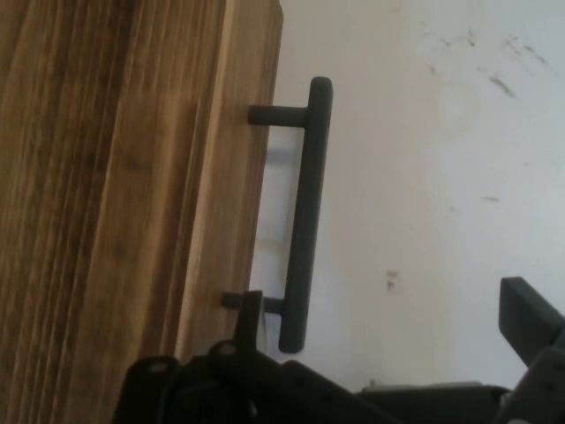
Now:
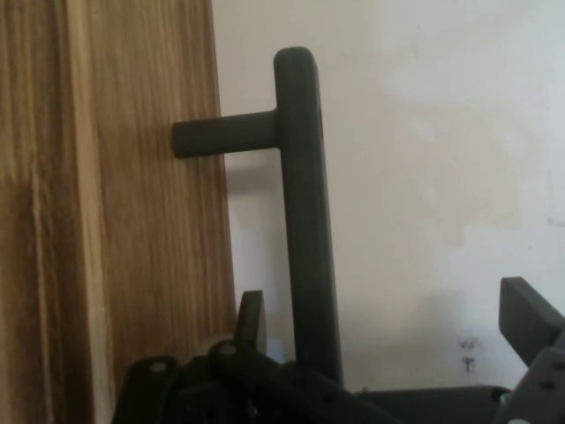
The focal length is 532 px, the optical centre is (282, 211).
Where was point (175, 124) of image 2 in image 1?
[251, 105]
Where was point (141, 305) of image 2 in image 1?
[221, 185]
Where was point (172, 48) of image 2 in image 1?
[257, 68]
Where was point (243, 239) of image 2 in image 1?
[269, 191]
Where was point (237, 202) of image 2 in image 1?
[270, 170]
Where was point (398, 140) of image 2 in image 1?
[373, 148]
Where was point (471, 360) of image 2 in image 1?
[392, 283]
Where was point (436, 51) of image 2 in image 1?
[404, 101]
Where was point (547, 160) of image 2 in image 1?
[456, 173]
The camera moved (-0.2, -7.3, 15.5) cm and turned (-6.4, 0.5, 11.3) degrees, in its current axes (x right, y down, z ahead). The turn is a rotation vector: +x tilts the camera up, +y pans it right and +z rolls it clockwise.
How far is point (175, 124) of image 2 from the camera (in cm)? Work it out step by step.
Match in image 1: (251, 105)
Lens distortion: small
With the camera's turn undone = (251, 105) rotated by (6.4, -0.5, -11.3) degrees = (219, 51)
Disparity in y = 51 - 124 = -73 px
Pixels from centre = 51 - 211 = -160 px
Depth = (focal length * move down - pixels from centre * move ahead) / disparity = (532 * (-7.3) - (-160) * 15.5) / (-73) = (-3883.6 - (-2480)) / (-73) = -1403.6 / (-73) = 19.2 cm
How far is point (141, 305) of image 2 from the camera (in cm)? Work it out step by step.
Match in image 1: (221, 185)
Lens distortion: small
With the camera's turn undone = (221, 185) rotated by (6.4, -0.5, -11.3) degrees = (206, 138)
Disparity in y = 138 - 305 = -167 px
Pixels from centre = 138 - 211 = -73 px
Depth = (focal length * move down - pixels from centre * move ahead) / disparity = (532 * (-7.3) - (-73) * 15.5) / (-167) = (-3883.6 - (-1131.5)) / (-167) = -2752.1 / (-167) = 16.5 cm
